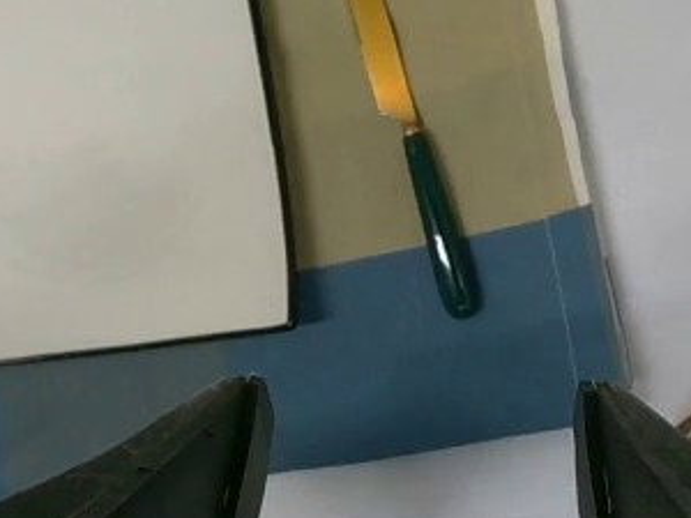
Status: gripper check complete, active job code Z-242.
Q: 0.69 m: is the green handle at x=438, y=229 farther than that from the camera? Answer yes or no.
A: No
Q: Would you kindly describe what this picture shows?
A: A gold-coloured knife with a dark green handle lies on a blue and beige surface beside a flat white item with a dark edge, with two dark gripper fingers at the bottom.
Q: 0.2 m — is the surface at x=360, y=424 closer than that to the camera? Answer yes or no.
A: No
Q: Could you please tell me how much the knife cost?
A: Sorry, I can't tell its price.
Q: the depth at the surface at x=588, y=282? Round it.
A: Approximately 0.36 m
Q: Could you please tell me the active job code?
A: The active job code is Z-242.
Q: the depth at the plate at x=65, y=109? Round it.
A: Approximately 0.45 m
